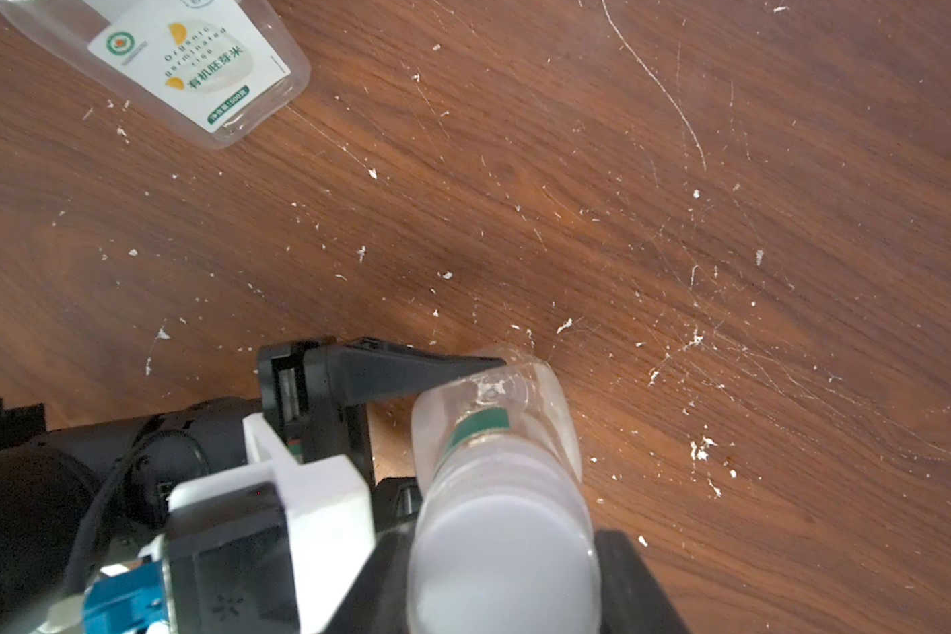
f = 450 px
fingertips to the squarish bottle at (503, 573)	15 millimeters.
